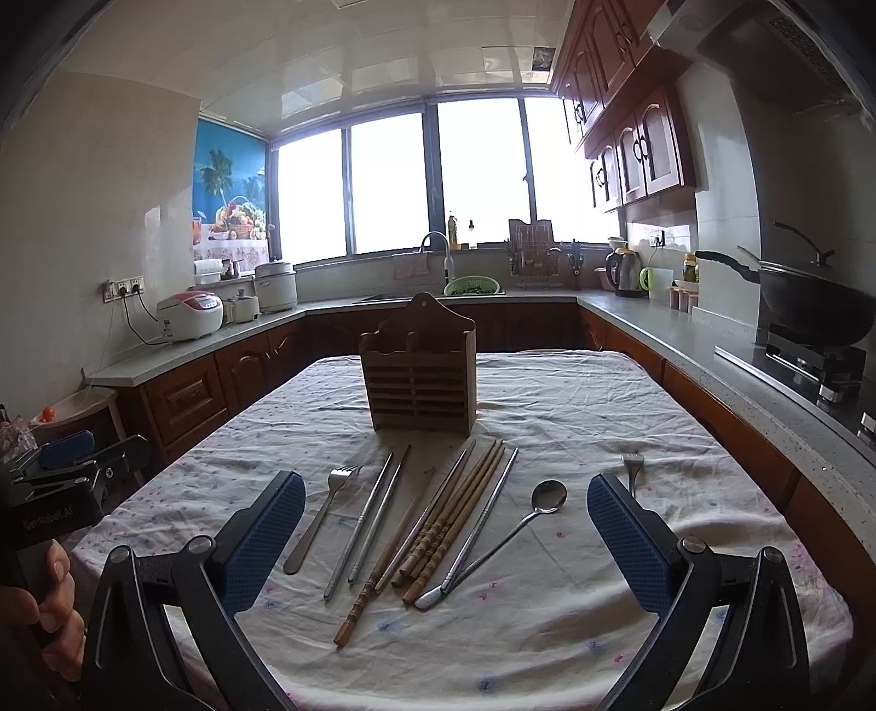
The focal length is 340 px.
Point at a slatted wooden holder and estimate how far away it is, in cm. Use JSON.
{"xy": [419, 377], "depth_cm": 43.6}
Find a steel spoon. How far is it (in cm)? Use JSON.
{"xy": [548, 498], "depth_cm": 29.4}
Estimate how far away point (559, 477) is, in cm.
34.0
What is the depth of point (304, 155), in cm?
212.8
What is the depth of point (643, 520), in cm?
7.5
